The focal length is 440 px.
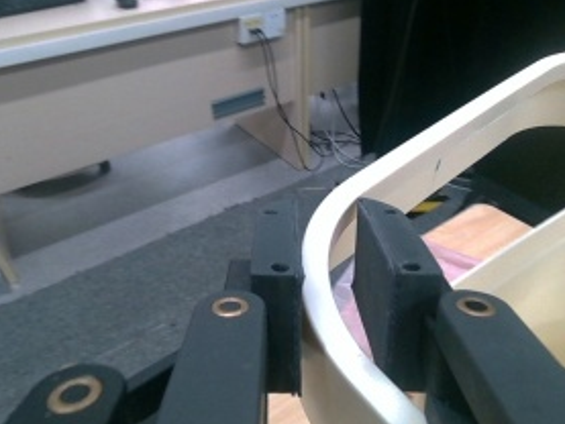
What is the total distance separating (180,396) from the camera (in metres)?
0.053

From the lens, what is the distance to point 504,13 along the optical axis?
50.24 inches

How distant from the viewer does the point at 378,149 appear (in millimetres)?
1697

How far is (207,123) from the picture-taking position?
156.3 centimetres

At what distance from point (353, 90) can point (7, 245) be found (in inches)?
65.16

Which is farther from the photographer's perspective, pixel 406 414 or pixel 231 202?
pixel 231 202

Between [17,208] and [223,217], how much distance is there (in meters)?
0.844

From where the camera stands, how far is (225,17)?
4.466ft

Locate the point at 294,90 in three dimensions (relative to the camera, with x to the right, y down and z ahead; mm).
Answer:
(47, -464, 1688)

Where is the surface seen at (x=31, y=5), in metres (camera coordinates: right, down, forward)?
(-0.738, -0.609, 1.290)

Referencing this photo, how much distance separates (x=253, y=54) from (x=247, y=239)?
0.642m

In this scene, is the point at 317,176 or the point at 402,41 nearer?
the point at 402,41

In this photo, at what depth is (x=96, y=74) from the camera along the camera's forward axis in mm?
1263

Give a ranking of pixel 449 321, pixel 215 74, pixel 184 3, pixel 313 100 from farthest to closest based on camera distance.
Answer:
pixel 313 100, pixel 215 74, pixel 184 3, pixel 449 321

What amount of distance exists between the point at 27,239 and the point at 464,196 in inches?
64.96

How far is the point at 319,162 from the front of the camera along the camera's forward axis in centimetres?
196.4

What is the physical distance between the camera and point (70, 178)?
75.73 inches

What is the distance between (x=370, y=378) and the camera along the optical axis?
7.7 centimetres

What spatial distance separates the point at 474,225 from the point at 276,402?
0.415 metres

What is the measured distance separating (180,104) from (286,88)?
0.421 meters

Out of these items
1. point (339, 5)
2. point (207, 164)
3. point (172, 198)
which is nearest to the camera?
point (339, 5)

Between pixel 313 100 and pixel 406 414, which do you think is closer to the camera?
pixel 406 414

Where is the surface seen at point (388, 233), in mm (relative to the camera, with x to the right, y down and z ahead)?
(21, 4, 88)
